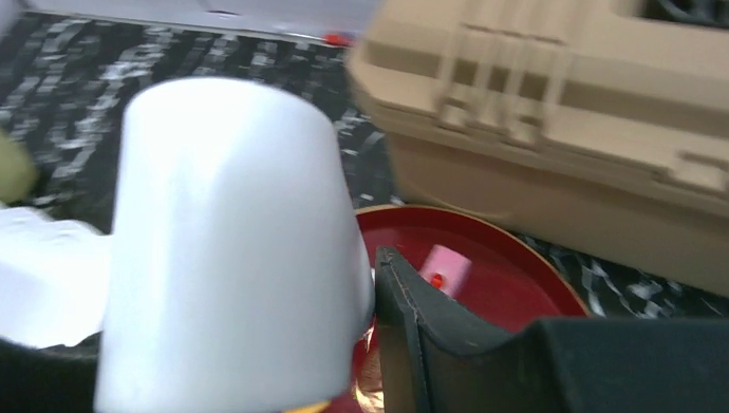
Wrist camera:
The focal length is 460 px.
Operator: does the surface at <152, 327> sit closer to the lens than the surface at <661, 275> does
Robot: Yes
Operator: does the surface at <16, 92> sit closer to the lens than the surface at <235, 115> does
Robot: No
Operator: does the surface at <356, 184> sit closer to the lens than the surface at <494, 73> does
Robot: No
